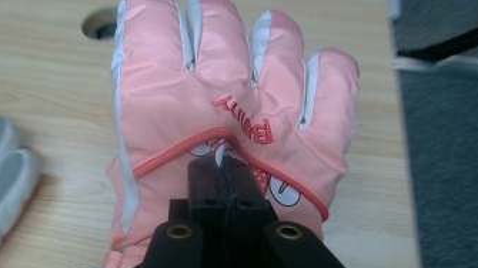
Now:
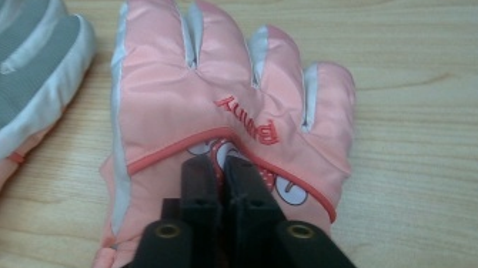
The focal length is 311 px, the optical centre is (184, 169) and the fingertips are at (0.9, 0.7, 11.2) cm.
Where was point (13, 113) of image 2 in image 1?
out of view
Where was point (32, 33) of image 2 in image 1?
out of view
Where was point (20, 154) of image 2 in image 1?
out of view
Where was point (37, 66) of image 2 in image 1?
out of view
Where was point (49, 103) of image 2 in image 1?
out of view
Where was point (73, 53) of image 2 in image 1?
[13, 191]
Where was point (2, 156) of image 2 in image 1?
out of view
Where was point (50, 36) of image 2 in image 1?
out of view
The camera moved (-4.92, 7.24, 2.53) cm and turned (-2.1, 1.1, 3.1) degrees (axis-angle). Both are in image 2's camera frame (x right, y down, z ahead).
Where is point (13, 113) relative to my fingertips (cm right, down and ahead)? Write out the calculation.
Match in image 1: out of view, so can't triangulate
Estimated depth ≈ 14.2 cm
Right of the camera = (x - centre x) × depth / focal length = (13 - 184) × 14.2 / 311 = -7.8 cm
Down from the camera = (y - centre y) × depth / focal length = (113 - 169) × 14.2 / 311 = -2.6 cm
Offset = (right, down, depth) - fingertips = (-7.8, -2.6, 14.2) - (0.9, 0.7, 11.2) = (-8.7, -3.3, 3.0) cm
Between the fingers? no
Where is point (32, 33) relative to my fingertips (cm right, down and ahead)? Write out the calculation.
Match in image 1: out of view, so can't triangulate
Estimated depth ≈ 16.7 cm
Right of the camera ≈ -8.3 cm
Down from the camera ≈ -7.4 cm
Offset = (right, down, depth) - fingertips = (-8.3, -7.4, 16.7) - (0.9, 0.7, 11.2) = (-9.2, -8.1, 5.5) cm
Between the fingers? no
